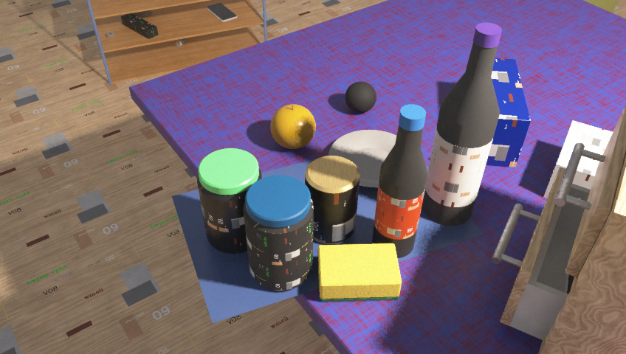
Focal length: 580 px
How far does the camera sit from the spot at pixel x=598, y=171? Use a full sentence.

The estimated depth of the spot at pixel x=598, y=171 from the camera is 69.9 centimeters.

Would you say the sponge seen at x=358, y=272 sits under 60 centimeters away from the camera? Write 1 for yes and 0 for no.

0

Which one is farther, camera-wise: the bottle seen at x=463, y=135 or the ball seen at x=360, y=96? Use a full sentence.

For the bottle seen at x=463, y=135 versus the ball seen at x=360, y=96, the deeper object is the ball.

